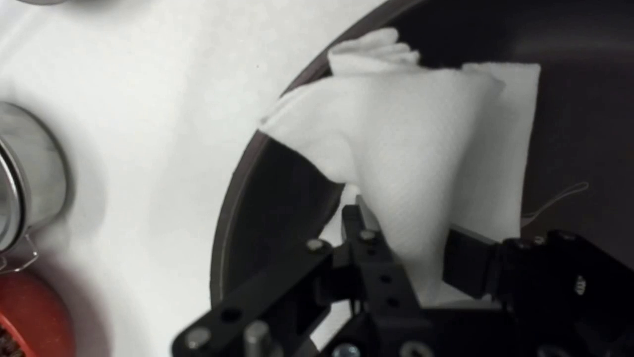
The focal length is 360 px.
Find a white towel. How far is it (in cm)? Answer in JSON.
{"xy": [410, 132], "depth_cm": 12.6}
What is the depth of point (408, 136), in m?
0.13
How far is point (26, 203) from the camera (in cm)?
22.0
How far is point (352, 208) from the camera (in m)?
0.15
